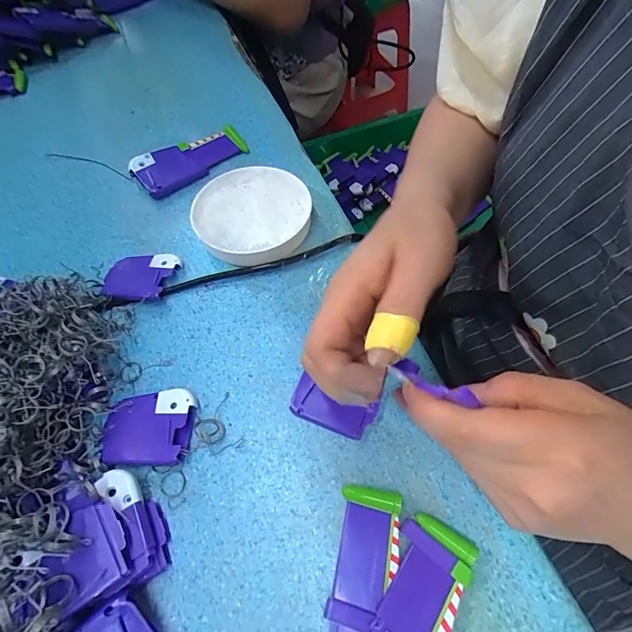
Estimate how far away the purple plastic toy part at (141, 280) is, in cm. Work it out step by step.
Edges: (107, 272), (181, 267)
Actual size ≈ 6.5 cm
Size in the image = sqrt((181 - 107)^2 + (272 - 267)^2) = 74 px
Focal length ≈ 380 px
Distance = focal length * actual size / size in the image = 380 * 6.5 / 74 = 33.4 cm
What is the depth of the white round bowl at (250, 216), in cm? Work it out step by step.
Edges: (189, 216), (311, 216)
Actual size ≈ 11.3 cm
Size in the image = 311 - 189 = 122 px
Distance = focal length * actual size / size in the image = 380 * 11.3 / 122 = 35.2 cm
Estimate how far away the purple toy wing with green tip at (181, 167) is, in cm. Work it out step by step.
Edges: (137, 181), (242, 139)
Actual size ≈ 12.0 cm
Size in the image = sqrt((242 - 137)^2 + (181 - 139)^2) = 113 px
Distance = focal length * actual size / size in the image = 380 * 12.0 / 113 = 40.4 cm
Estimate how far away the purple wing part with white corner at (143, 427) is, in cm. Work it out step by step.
Edges: (104, 427), (193, 427)
Actual size ≈ 6.4 cm
Size in the image = 193 - 104 = 89 px
Distance = focal length * actual size / size in the image = 380 * 6.4 / 89 = 27.3 cm
